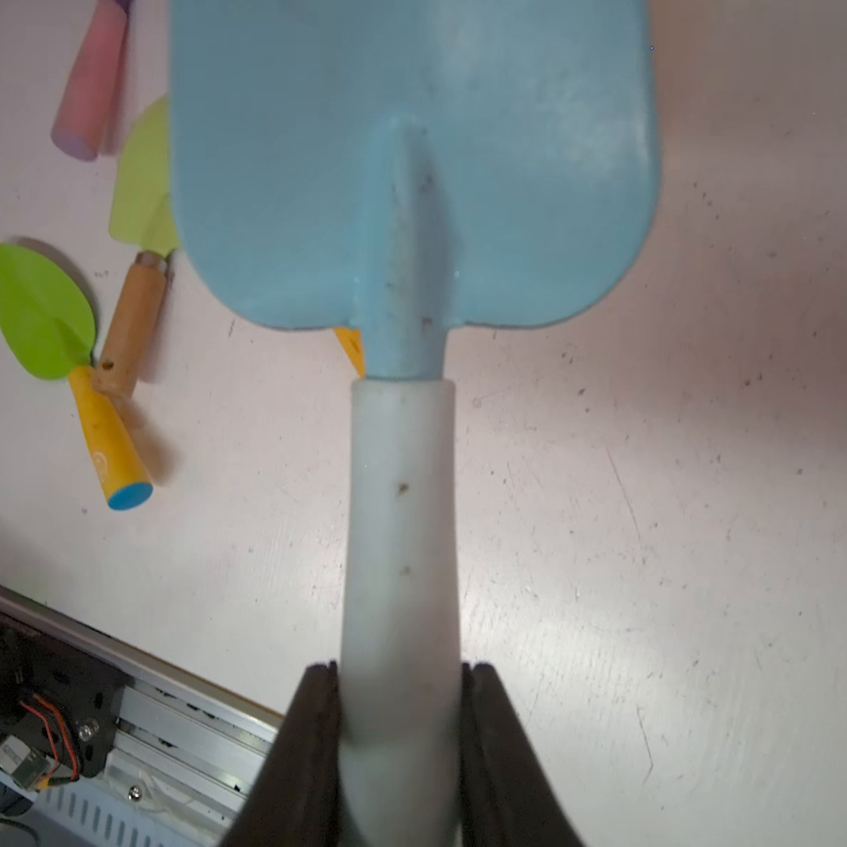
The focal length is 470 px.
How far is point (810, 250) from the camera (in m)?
0.23
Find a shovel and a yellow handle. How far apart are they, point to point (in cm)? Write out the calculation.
Shovel: pixel (415, 151), depth: about 7.8 cm
Yellow handle: pixel (123, 478), depth: about 28.5 cm
Offset across the image: about 18.7 cm
Depth offset = 28.5 - 7.8 = 20.7 cm
Distance = sqrt(offset across the image^2 + depth offset^2) = sqrt(18.7^2 + 20.7^2) = 27.9 cm
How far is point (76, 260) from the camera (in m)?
0.34
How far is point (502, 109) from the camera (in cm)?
7.5
